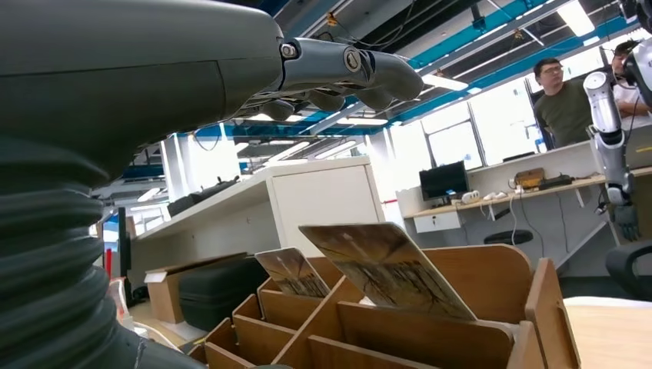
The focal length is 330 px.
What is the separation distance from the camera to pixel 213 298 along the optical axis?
57.5cm

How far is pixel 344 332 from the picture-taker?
0.180 m

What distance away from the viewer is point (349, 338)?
177 mm

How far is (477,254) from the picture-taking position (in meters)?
0.150

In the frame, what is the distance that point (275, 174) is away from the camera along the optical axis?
0.454 meters

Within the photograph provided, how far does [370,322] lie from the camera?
16.3cm

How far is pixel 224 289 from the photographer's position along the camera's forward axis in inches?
22.90
